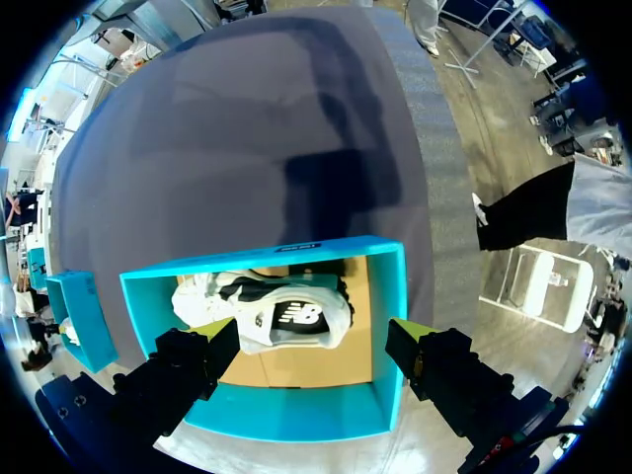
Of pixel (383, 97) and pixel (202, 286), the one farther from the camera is pixel (383, 97).
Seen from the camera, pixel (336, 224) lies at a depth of 32.6 cm.
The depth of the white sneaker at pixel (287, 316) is 28.5 cm.
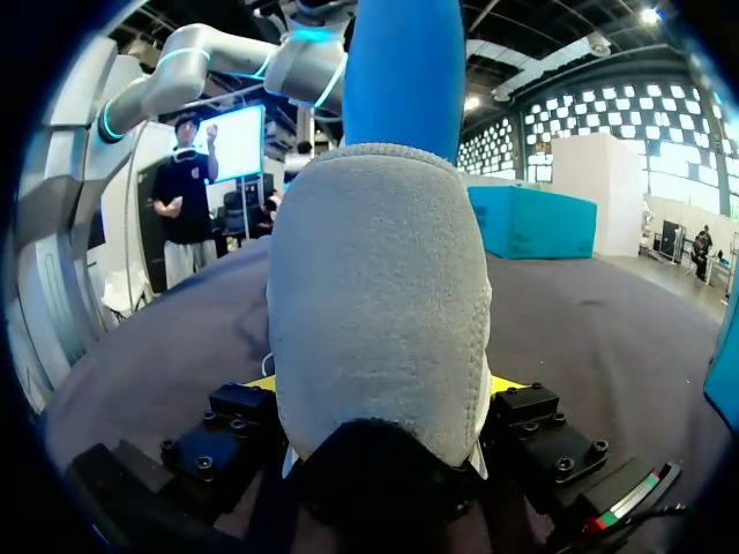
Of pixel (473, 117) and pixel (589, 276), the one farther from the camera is pixel (473, 117).
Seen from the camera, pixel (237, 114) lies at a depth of 140.9 cm.
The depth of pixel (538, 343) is 17.2 cm.
